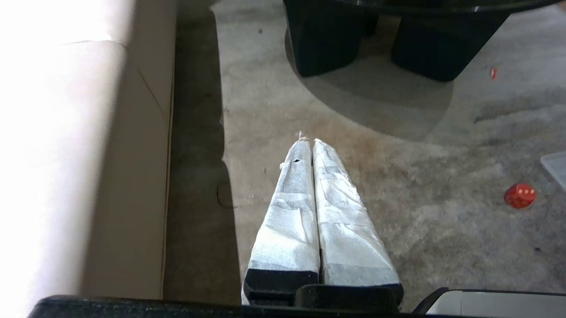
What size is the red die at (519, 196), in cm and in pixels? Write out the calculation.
Real span ~ 6.7 cm
Edge pixels: (510, 205), (530, 186)
Span in pixels = sqrt((530 - 510)**2 + (205 - 186)**2) = 28 px
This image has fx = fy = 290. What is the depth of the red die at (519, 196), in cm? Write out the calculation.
Depth = focal length * real span / span in pixels = 290 * 6.7 / 28 = 69.4 cm
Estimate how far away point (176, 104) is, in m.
1.011
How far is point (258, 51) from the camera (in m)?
1.162
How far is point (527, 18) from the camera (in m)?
1.218
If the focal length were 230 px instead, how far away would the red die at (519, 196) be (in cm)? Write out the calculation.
Depth = focal length * real span / span in pixels = 230 * 6.7 / 28 = 55.0 cm
